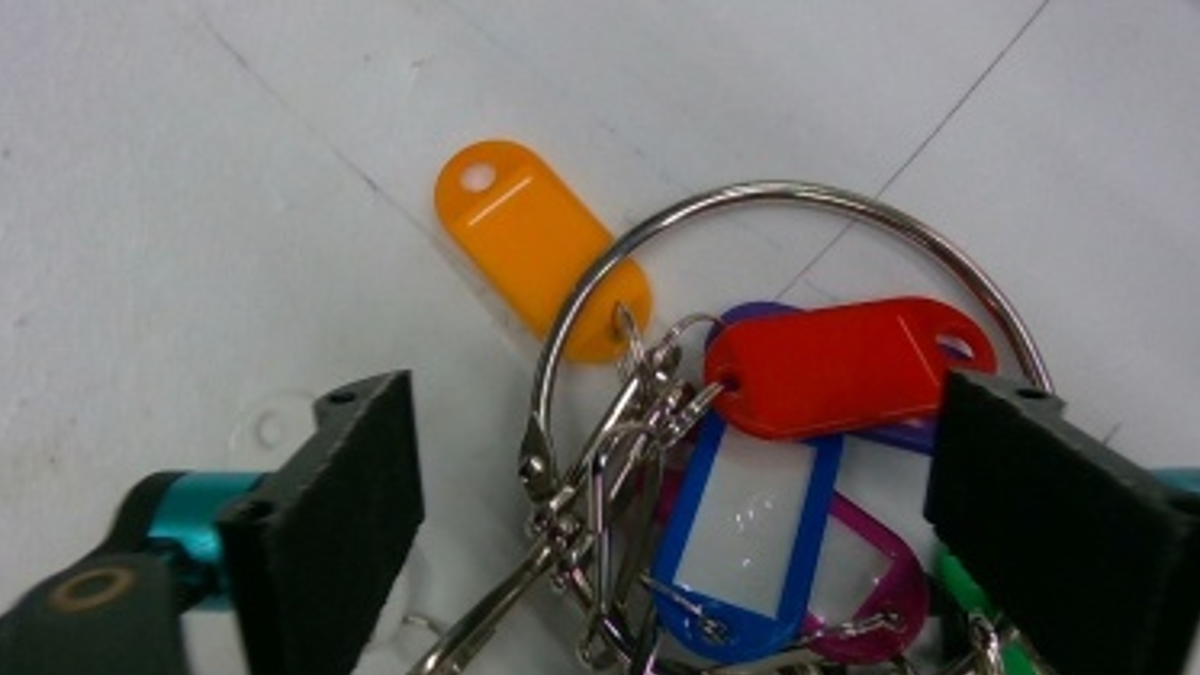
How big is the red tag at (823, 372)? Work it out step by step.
Physical size: about 4.6 cm
Endpoints: (726, 386), (993, 348)
Size in pixels = sqrt((993 - 726)^2 + (386 - 348)^2) = 270 px
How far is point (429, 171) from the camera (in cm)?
13.1
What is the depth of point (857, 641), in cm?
9.5
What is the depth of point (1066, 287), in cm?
11.8
